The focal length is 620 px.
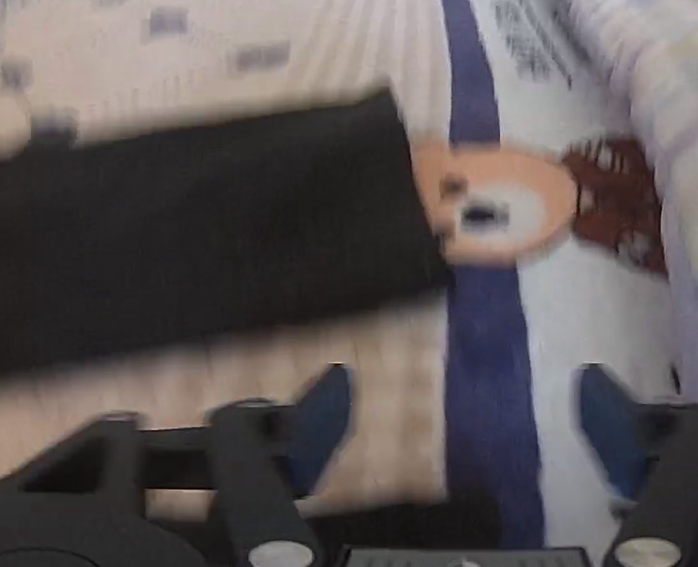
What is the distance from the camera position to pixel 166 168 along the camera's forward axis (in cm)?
34.7

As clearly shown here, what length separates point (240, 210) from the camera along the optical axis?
1.021ft

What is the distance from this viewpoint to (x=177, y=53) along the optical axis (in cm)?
58.2

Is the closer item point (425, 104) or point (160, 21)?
point (425, 104)

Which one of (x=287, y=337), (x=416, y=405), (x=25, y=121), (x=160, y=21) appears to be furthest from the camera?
(x=160, y=21)

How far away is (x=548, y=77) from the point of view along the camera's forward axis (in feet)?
1.433

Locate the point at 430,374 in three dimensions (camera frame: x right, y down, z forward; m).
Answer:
(0.030, 0.035, 0.236)

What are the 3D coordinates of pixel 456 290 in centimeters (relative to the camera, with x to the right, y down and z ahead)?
(4.6, 0.3, 26.7)

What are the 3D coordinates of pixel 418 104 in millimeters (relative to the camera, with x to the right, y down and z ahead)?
(47, -124, 420)

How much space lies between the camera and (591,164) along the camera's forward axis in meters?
0.322

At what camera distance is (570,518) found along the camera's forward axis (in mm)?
180

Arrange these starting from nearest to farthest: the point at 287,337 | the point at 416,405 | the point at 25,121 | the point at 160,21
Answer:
1. the point at 416,405
2. the point at 287,337
3. the point at 25,121
4. the point at 160,21

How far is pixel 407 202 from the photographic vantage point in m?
0.297

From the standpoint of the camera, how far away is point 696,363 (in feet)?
0.525

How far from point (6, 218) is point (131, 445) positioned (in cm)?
30.5

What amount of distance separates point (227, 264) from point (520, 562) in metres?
0.239

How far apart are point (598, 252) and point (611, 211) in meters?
0.034

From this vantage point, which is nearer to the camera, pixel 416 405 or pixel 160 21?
pixel 416 405

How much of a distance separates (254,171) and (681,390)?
0.784 feet

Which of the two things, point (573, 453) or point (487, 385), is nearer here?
point (573, 453)

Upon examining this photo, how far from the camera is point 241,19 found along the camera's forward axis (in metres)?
0.647

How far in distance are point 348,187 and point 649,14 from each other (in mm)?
195

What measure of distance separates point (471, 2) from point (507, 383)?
52.3 cm
